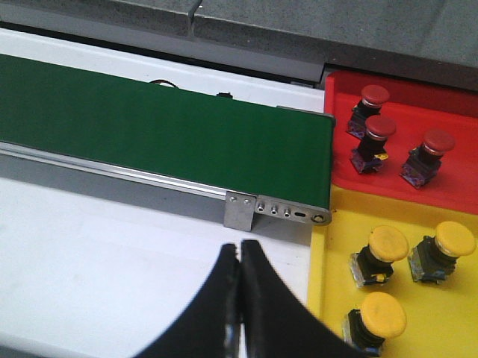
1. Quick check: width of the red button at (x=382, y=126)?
3.6 cm
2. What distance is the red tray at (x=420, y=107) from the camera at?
61.2 cm, roughly.
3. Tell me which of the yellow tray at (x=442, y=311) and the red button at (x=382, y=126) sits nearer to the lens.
Looks like the yellow tray.
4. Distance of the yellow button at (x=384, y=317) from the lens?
About 30.7 cm.
